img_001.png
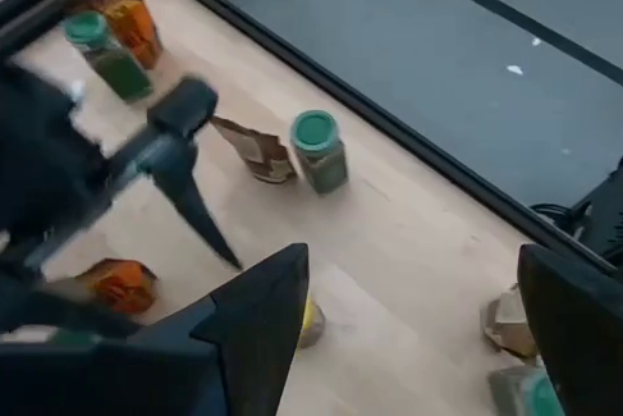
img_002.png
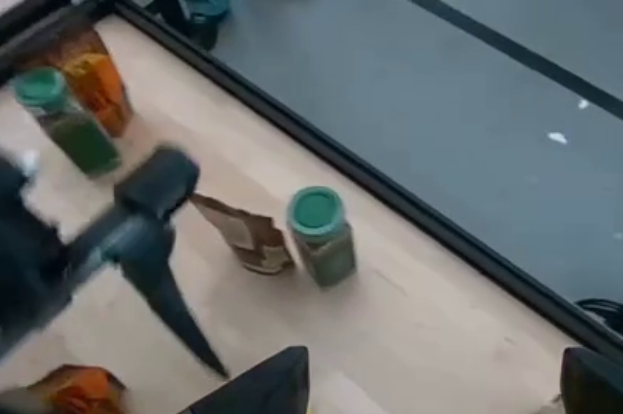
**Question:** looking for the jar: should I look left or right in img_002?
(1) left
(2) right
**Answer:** (1) left

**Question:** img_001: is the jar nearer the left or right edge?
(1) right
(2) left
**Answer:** (2) left

